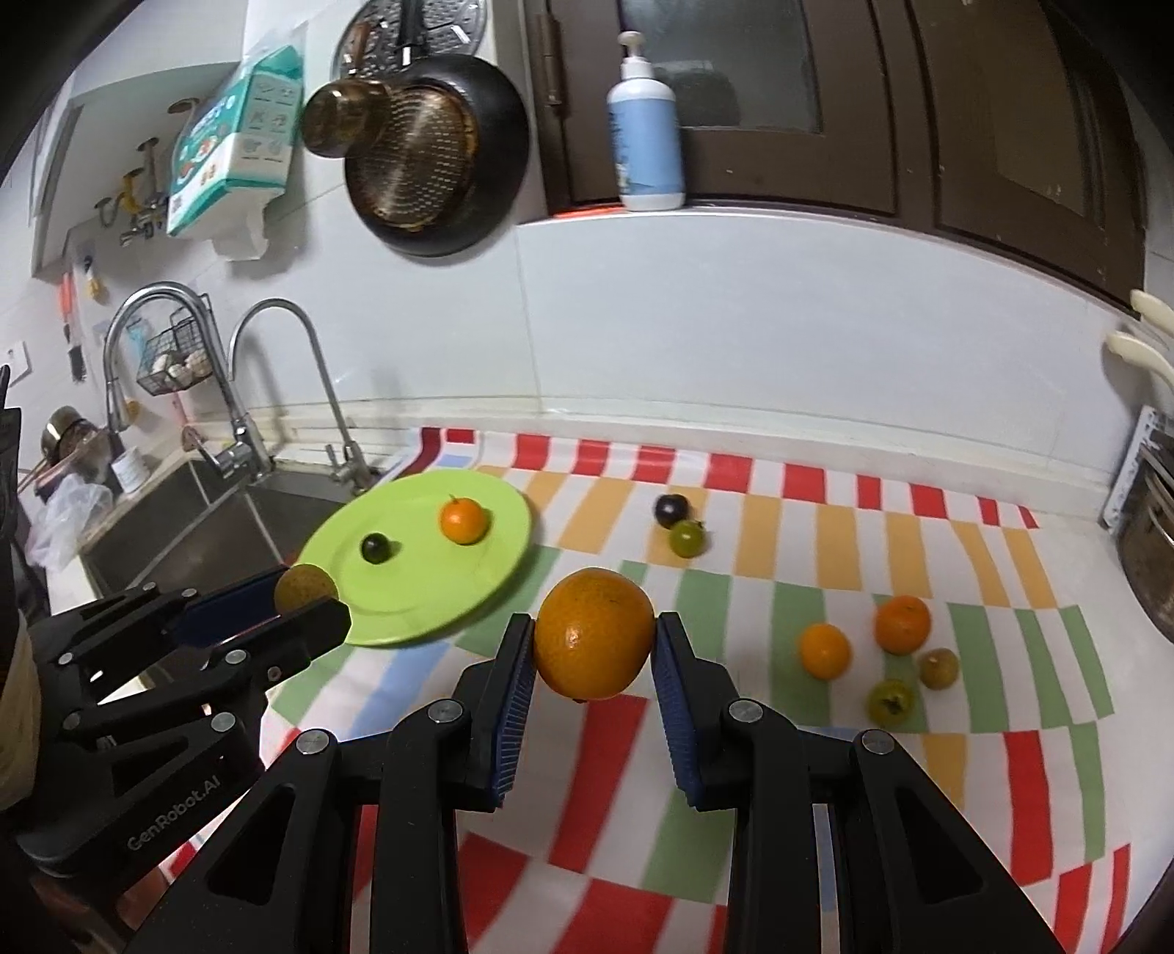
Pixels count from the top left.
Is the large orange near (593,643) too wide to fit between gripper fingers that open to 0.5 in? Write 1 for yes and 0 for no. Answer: 1
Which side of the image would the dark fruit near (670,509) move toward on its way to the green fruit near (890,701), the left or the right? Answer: right
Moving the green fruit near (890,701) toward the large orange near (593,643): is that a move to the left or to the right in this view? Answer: left
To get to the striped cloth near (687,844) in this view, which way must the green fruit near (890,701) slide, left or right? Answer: left
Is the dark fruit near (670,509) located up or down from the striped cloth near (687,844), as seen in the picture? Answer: up
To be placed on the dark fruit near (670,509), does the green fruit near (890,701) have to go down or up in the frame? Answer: up
